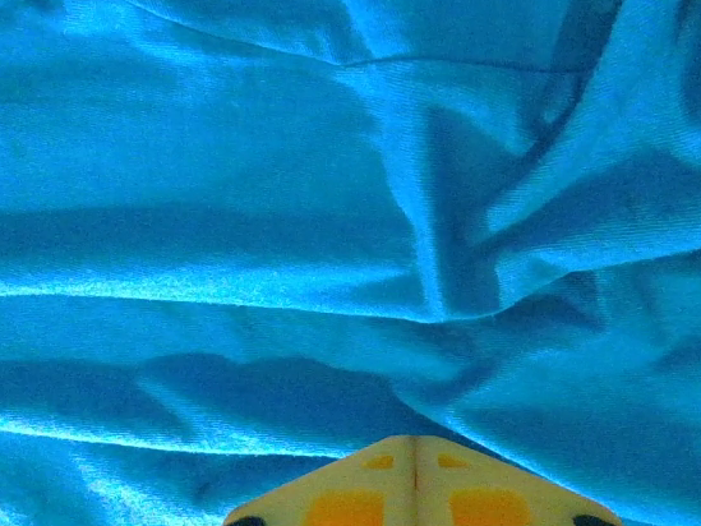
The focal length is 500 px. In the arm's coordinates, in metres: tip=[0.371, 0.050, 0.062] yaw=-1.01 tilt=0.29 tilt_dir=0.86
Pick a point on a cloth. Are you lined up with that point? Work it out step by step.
Cloth: pixel (326, 208)
Spot straight below the gripper: (429, 376)
Gap right in the image ~ -0.026 m
Gap up in the image ~ 0.046 m
Image right, in the arm's axes = (cos(yaw), sin(yaw)) = (cos(-1.01), sin(-1.01)) = (0.532, -0.847)
Image up, in the arm's axes = (-sin(yaw), cos(yaw)) = (0.847, 0.532)
Move = gap right * image right + gap up * image up = -0.026 * (0.532, -0.847) + 0.046 * (0.847, 0.532) = (0.025, 0.046) m
New position = tip + move = (0.371, 0.050) + (0.025, 0.046) = (0.396, 0.096) m
Length of the move = sqrt(0.025**2 + 0.046**2) = 0.052 m
Lined up (within 0.02 m)? 0.052 >= 0.02, so no
